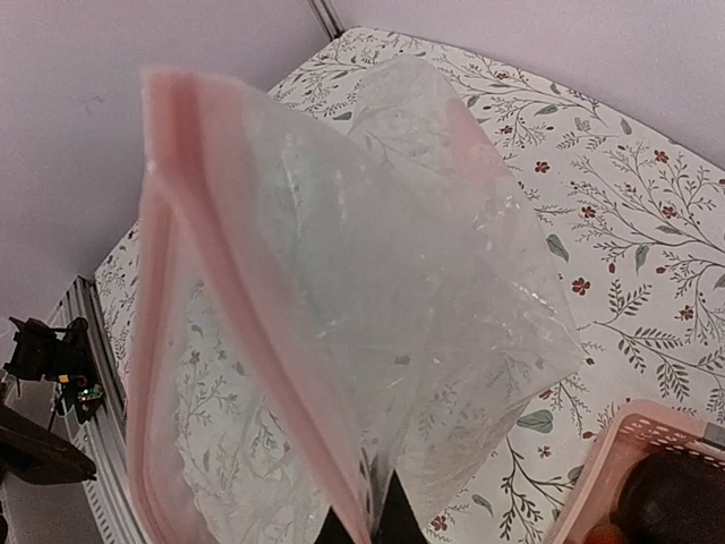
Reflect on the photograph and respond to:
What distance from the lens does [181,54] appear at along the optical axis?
21.95 inches

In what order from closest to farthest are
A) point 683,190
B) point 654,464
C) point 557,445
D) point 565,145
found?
point 654,464 → point 557,445 → point 683,190 → point 565,145

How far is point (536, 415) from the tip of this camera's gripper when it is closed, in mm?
239

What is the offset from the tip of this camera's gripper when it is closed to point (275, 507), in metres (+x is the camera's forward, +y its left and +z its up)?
(0.120, 0.059, -0.101)

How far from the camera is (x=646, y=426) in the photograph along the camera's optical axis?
19.3 centimetres

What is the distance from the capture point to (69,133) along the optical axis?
49.4 centimetres

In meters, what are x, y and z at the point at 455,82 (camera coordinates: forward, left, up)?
(0.485, -0.128, 0.260)

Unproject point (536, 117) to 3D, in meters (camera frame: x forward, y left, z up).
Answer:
(0.410, -0.208, 0.183)

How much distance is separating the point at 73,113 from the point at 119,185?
16.7 centimetres

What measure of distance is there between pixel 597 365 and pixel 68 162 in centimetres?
79.5

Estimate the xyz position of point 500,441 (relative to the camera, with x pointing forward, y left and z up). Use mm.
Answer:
(275, -108, -137)

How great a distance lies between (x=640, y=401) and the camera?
7.31 inches

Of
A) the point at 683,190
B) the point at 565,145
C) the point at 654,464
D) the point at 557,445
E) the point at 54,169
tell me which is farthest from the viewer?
the point at 54,169

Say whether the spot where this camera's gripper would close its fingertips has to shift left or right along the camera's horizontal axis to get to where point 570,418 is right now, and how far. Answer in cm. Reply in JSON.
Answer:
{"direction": "right", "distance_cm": 16.5}

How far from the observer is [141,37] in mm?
491

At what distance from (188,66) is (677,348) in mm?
796

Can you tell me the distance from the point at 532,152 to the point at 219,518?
452 mm

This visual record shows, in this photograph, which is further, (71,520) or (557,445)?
(71,520)

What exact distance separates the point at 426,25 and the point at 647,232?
1.508 ft

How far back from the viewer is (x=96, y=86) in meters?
0.486

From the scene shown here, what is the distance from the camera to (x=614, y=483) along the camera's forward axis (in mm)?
224

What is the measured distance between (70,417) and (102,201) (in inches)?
15.38

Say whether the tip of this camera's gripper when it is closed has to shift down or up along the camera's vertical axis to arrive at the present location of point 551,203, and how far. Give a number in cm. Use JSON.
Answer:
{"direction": "up", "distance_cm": 11.9}

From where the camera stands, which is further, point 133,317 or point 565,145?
point 133,317

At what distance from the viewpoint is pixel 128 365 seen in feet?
1.534

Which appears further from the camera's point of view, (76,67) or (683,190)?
(76,67)

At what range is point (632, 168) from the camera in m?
0.335
